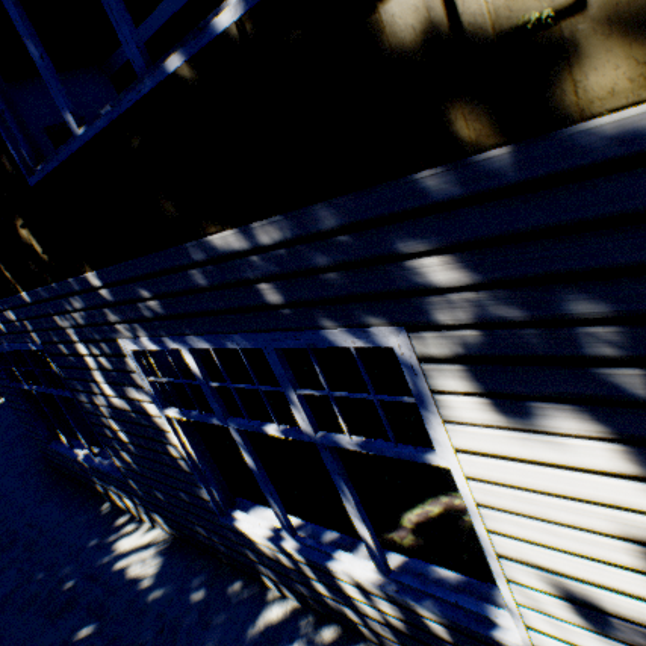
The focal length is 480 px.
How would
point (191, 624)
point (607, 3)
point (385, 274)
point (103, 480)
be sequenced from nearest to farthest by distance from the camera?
point (607, 3) < point (385, 274) < point (191, 624) < point (103, 480)

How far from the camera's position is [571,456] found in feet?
6.77

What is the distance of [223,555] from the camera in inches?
213

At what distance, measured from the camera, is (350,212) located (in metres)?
2.01

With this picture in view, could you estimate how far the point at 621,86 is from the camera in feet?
4.26

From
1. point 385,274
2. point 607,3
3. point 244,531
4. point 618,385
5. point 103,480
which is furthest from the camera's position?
point 103,480

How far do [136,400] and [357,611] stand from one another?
2.59 meters

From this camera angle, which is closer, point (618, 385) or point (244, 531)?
point (618, 385)

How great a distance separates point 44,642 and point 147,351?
3972 mm

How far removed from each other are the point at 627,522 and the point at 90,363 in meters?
4.58

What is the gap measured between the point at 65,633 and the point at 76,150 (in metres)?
5.33

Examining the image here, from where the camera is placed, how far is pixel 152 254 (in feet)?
10.1

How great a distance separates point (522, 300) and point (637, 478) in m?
0.79

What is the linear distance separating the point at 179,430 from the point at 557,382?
11.3ft

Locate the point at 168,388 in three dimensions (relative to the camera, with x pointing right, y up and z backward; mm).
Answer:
(-1317, -529, -4062)

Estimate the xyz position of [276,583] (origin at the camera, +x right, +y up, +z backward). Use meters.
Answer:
(-0.47, -2.43, -4.84)

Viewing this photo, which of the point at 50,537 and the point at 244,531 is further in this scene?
the point at 50,537

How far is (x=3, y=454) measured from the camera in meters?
11.1

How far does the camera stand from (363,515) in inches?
133

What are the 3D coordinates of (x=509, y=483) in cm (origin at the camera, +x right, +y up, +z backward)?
(82, -70, -234)

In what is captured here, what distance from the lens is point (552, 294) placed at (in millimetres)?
1728

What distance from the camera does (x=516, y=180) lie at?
1.58 metres

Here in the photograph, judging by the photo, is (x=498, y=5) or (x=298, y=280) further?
(x=298, y=280)
